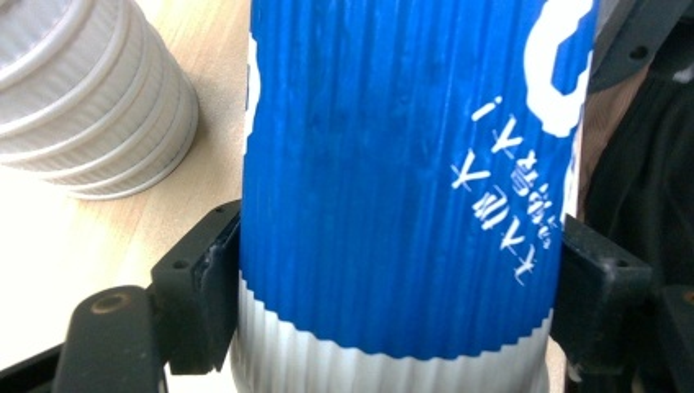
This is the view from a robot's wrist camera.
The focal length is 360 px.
I want the one farther from the camera, the surface at (229, 41) or the surface at (117, 231).
surface at (229, 41)
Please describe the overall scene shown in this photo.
A ridged cup with a blue and white exterior and white printed characters is positioned between the dark jaws of a gripper. A white ridged cup rests on a light wood-toned surface to the left. Dark material is visible along the right side of the view.
Check which of the cup located at (401, 189) and the surface at (691, 112) is farther from the camera.
surface at (691, 112)
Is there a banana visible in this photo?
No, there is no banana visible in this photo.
Which one's further back, the surface at (225, 192) or the surface at (576, 362)?
surface at (225, 192)
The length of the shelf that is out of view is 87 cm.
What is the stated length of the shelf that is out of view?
87 cm
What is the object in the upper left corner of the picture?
A white ridged cup
